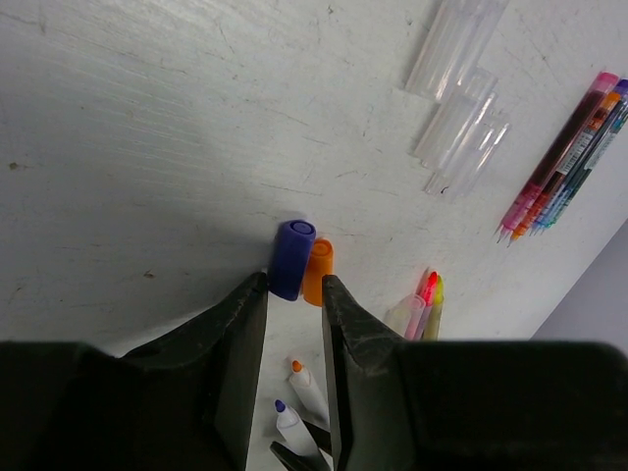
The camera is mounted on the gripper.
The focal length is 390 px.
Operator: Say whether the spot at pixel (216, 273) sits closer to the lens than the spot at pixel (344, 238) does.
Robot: yep
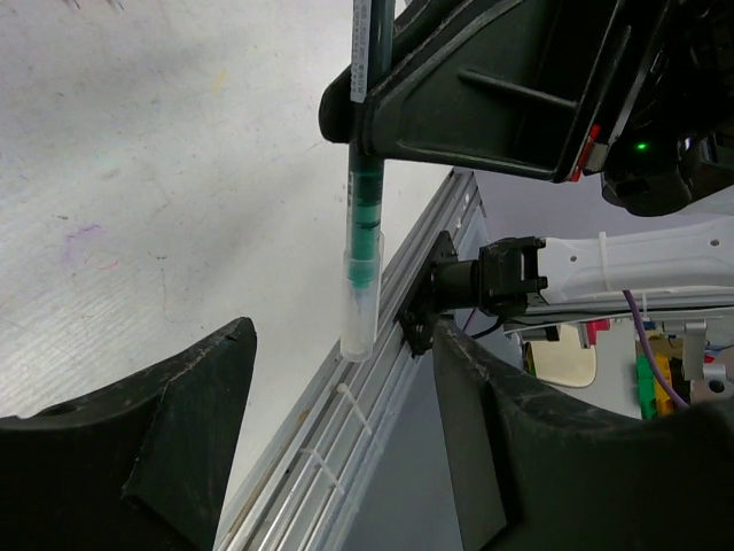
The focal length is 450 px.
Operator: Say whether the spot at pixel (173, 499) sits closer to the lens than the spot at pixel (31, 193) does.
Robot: yep
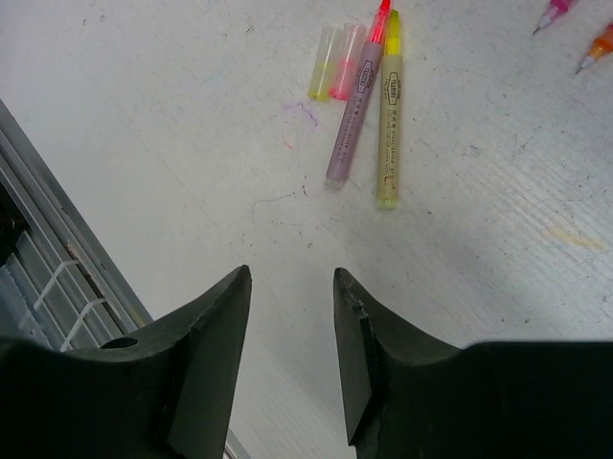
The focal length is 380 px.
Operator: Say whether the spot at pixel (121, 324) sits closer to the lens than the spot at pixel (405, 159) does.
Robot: nope
